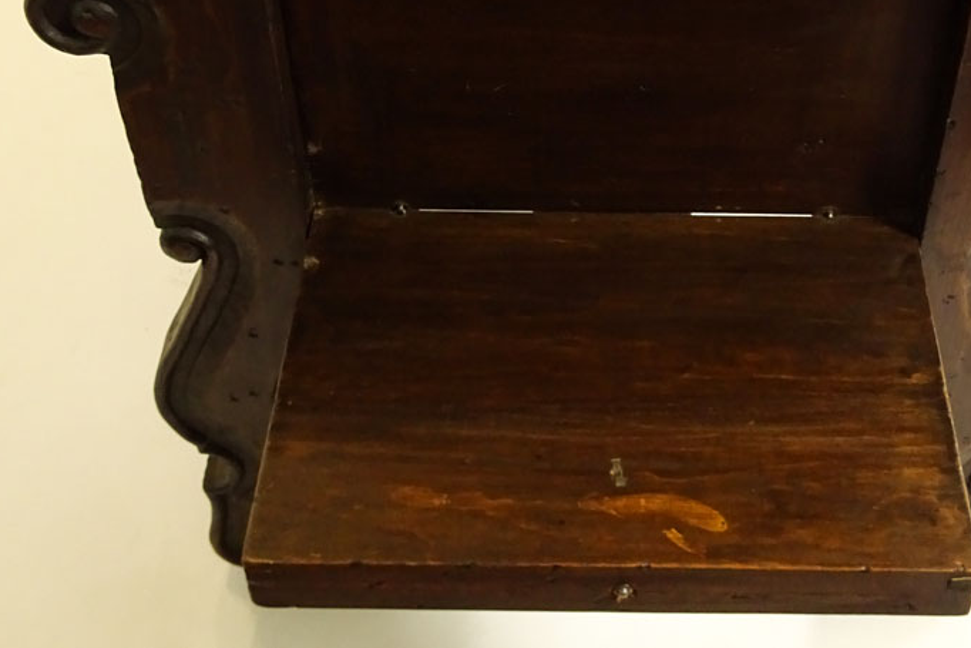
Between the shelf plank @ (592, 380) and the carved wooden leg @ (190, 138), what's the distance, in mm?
Roughly 338 mm.
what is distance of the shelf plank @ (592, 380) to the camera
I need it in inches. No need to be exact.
Roughly 69 in.
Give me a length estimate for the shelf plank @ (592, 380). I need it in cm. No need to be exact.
Roughly 47 cm.
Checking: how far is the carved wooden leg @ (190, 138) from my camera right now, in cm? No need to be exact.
Roughly 175 cm.
